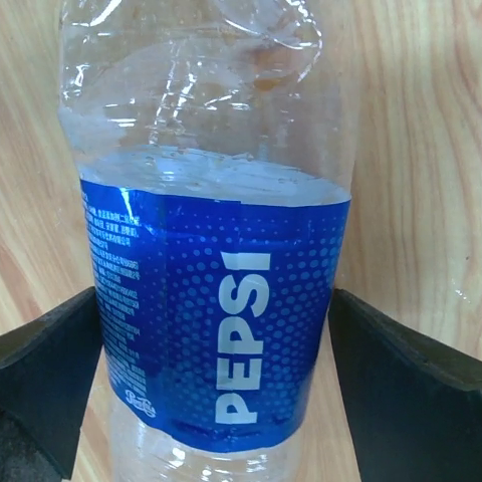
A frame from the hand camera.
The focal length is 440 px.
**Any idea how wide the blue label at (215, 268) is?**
Just about 2.4 in.

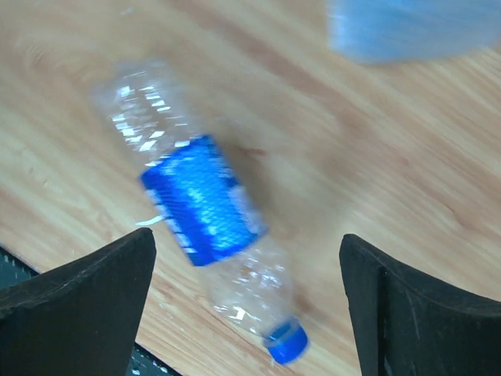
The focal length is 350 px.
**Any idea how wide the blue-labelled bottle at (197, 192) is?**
Just about 2.2 in.

